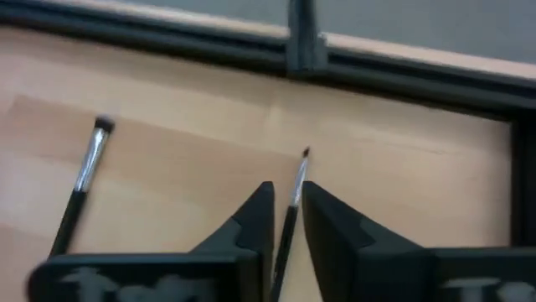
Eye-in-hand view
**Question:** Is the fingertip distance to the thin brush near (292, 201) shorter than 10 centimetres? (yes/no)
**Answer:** yes

